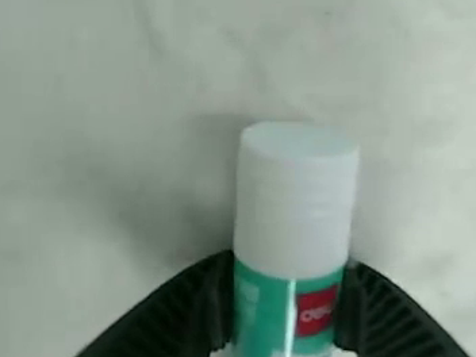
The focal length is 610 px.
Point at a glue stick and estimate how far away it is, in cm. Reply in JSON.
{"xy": [295, 187], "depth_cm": 10.7}
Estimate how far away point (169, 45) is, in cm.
12.0
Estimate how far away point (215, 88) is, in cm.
12.3
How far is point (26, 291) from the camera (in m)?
0.14
